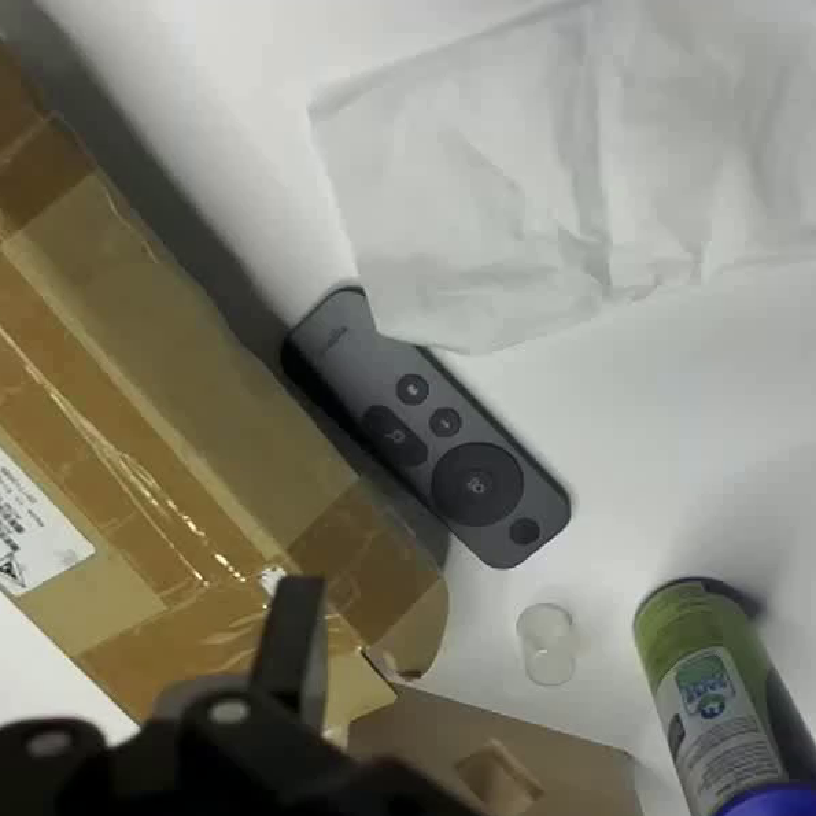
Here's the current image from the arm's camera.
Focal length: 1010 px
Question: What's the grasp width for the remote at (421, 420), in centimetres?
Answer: 4.5 centimetres

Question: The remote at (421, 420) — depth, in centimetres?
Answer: 41.3 centimetres

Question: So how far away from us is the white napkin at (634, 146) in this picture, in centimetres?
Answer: 36.6 centimetres

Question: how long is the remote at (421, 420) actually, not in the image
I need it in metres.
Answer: 0.139 metres

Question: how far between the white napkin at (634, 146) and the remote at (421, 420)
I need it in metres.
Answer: 0.131 metres

